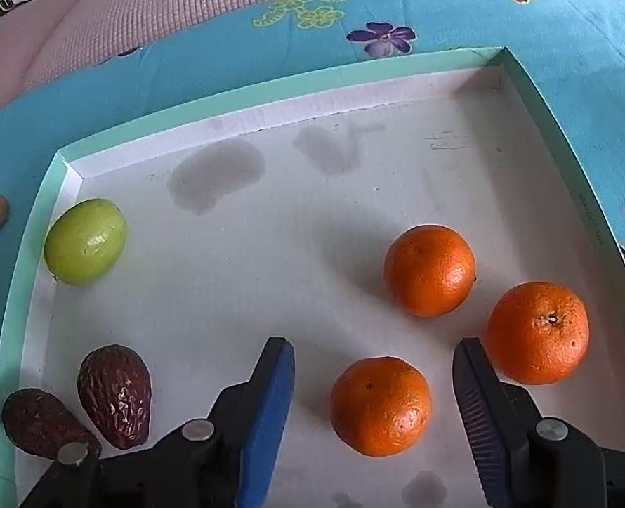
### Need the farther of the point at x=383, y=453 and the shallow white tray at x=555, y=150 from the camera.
the shallow white tray at x=555, y=150

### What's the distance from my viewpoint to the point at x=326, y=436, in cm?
16.1 centimeters

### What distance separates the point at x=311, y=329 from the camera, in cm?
18.3 centimeters

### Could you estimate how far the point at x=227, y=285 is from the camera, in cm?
20.3 centimeters

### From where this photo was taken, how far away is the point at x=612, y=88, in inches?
8.2 inches

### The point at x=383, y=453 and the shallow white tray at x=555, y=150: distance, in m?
0.155 meters

